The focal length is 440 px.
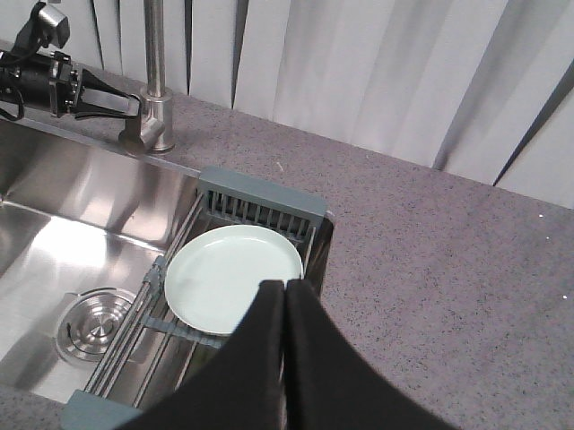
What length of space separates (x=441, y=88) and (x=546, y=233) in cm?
27.8

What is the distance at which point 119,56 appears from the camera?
0.76m

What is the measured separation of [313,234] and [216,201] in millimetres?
155

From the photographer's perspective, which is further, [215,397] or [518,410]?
[518,410]

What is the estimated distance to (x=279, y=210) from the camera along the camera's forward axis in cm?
64.8

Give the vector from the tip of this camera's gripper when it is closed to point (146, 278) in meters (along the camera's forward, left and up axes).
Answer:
(0.414, 0.167, -0.059)

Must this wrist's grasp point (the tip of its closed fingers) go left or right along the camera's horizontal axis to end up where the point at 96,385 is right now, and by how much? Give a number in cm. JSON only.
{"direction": "left", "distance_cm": 19.3}

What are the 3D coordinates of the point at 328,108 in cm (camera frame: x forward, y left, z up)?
(73.2, -6.9, 15.7)

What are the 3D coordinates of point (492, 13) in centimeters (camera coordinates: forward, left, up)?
(57.6, -26.4, 24.5)

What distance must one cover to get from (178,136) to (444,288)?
1.477ft

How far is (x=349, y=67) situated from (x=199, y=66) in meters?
0.24

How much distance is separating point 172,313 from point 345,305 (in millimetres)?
222

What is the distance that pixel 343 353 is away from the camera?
81 mm

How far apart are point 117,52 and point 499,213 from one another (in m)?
0.68

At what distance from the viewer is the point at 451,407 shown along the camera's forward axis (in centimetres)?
47.6

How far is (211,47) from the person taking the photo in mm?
702

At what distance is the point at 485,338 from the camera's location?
0.54m

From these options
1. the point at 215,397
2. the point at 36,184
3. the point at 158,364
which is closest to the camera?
the point at 215,397

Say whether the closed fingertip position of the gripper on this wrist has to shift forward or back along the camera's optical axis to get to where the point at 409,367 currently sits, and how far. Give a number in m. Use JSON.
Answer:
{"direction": "forward", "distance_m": 0.379}

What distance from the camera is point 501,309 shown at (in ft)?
1.89

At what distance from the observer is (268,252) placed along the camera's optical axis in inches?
24.95

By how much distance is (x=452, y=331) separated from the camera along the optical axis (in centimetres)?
54.1

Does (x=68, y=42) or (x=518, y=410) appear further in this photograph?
(x=68, y=42)

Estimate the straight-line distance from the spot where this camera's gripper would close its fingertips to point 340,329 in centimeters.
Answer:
41.9

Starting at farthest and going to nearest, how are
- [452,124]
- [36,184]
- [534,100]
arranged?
[36,184] > [452,124] > [534,100]

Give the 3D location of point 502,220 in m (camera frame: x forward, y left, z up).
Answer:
(0.696, -0.334, -0.026)

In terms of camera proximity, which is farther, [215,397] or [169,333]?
[169,333]
